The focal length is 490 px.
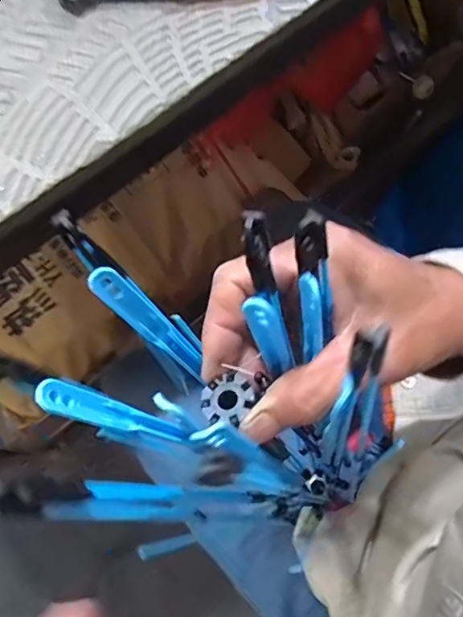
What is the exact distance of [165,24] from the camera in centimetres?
28.5

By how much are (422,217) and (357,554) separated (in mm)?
741

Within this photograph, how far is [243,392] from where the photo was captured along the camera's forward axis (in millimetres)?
194

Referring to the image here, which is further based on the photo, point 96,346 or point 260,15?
point 96,346

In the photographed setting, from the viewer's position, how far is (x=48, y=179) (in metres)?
0.266

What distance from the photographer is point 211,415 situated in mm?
193

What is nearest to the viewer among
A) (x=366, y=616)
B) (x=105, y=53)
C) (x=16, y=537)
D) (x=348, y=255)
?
(x=348, y=255)

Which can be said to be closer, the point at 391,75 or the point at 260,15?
the point at 260,15

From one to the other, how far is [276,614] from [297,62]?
698 millimetres

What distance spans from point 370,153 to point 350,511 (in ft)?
2.971

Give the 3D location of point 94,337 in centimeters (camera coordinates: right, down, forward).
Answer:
(-23.3, 5.0, 85.6)

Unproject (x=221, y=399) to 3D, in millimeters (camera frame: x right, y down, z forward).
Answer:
(-4, 37, 195)

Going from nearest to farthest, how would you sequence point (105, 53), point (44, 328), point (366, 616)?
point (105, 53) → point (366, 616) → point (44, 328)

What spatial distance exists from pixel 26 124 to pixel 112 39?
0.068m

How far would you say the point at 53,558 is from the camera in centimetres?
93.2

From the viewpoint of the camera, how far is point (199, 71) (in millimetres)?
282

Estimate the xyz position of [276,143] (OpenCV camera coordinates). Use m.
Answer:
(0.087, -0.306, 0.920)

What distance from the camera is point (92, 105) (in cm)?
27.6

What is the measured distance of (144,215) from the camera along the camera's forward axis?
86.2 cm

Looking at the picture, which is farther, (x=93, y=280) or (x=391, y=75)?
(x=391, y=75)

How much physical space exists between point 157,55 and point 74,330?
0.623 metres

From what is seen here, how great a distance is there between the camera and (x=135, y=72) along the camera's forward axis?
11.02 inches

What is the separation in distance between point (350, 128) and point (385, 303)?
815 millimetres
